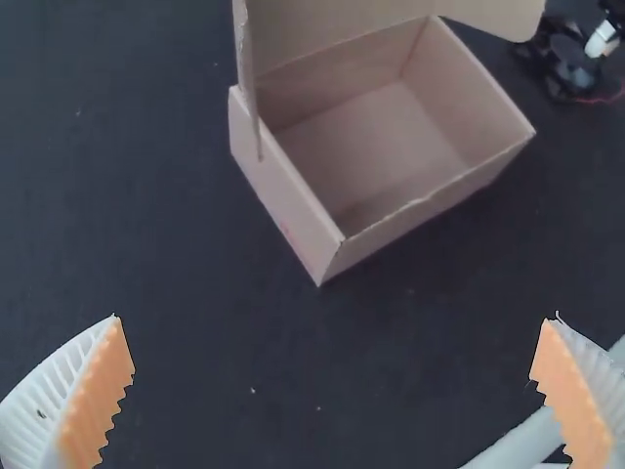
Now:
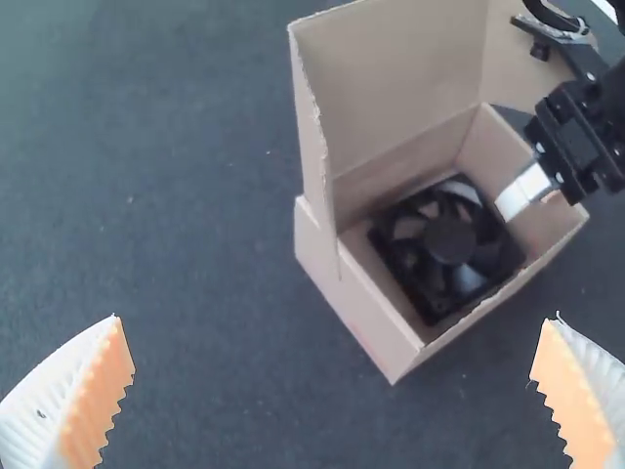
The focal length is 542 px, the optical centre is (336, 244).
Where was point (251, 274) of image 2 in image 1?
[192, 179]
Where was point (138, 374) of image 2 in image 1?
[80, 283]
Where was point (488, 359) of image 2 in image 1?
[431, 269]
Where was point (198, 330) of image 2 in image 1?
[139, 236]
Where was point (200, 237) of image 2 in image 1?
[144, 145]
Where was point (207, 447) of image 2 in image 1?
[146, 356]
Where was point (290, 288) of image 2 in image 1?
[230, 193]
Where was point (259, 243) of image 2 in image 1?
[201, 150]
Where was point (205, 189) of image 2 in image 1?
[151, 99]
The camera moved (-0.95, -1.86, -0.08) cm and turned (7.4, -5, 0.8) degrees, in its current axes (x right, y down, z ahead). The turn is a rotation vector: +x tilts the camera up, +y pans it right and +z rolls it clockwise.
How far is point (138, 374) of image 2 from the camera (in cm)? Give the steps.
In image 1: (80, 283)
Lens distortion: too large to triangulate
Depth by eye ≈ 36.7 cm
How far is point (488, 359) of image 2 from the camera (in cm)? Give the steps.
In image 1: (431, 269)
Lens distortion: too large to triangulate
Depth by eye ≈ 39.9 cm
